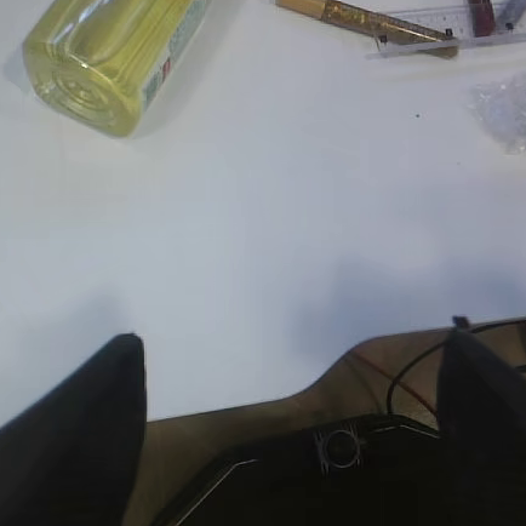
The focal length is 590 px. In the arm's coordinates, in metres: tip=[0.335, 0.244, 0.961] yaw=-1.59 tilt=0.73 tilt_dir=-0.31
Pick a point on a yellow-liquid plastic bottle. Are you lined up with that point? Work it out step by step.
Yellow-liquid plastic bottle: at (106, 45)
Where the gripper would land if it went straight down: (190, 400)
Error right in the picture ≈ -0.056 m
Error up in the picture ≈ 0.164 m
Picture right, in the arm's axes = (cos(yaw), sin(yaw)) = (cos(-1.59), sin(-1.59)) = (-0.019, -1.000)
Picture up, in the arm's axes = (-sin(yaw), cos(yaw)) = (1.000, -0.019)
Move = error right × picture right + error up × picture up = -0.056 × (-0.019, -1.000) + 0.164 × (1.000, -0.019) = (0.165, 0.053) m
New position = tip + move = (0.335, 0.244) + (0.165, 0.053) = (0.500, 0.297) m
Length of the move = √(0.165² + 0.053²) = 0.173 m
Lined up (within 0.02 m)? 0.173 ≥ 0.02, so no
